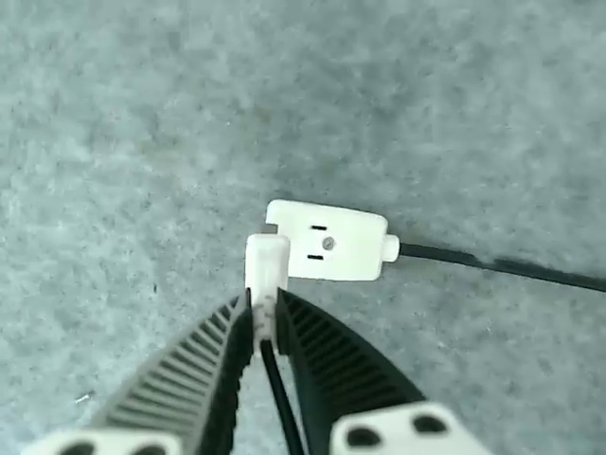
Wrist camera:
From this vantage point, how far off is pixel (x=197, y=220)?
19.0 centimeters
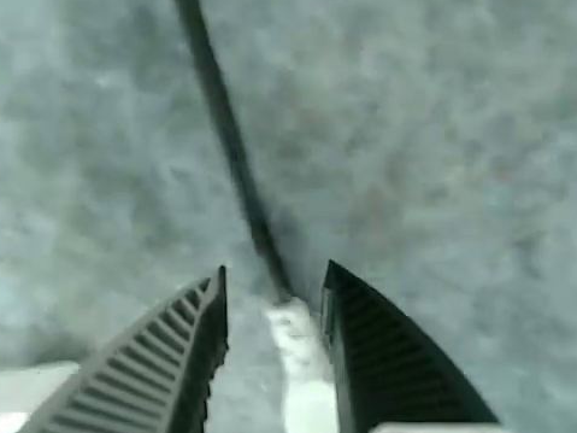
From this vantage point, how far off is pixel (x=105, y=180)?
13.6 centimeters
